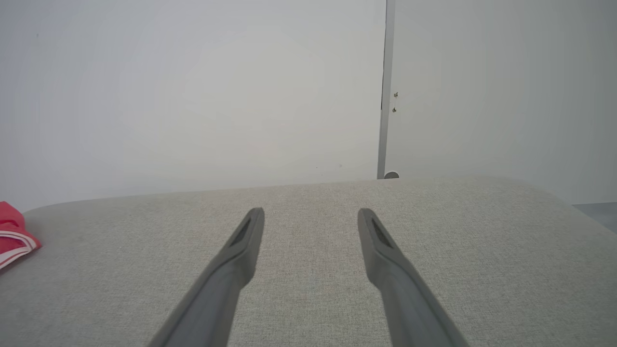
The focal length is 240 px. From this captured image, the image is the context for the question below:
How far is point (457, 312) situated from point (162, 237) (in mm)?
360

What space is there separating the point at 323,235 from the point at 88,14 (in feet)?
2.32

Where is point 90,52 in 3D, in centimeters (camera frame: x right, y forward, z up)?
(-51.1, 53.0, 32.6)

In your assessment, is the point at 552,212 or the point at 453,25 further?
the point at 453,25

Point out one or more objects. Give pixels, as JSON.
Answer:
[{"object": "garment", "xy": [14, 236]}]

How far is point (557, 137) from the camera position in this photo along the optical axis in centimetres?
65.2

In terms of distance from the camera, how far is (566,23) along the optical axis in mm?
528

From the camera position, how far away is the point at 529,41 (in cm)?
54.8

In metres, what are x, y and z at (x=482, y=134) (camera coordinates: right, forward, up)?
(0.488, 0.655, 0.159)

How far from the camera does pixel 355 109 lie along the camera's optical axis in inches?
22.90

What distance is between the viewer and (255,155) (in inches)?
25.21

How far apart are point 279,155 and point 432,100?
1.405 feet

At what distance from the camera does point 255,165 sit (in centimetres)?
65.3

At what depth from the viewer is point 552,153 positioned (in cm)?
67.4

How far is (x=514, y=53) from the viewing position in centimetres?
56.2

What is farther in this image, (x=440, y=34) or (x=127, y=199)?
(x=440, y=34)

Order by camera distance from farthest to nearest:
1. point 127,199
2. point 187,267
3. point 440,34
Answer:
point 440,34 > point 127,199 > point 187,267

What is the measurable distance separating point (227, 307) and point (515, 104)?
84.0 centimetres
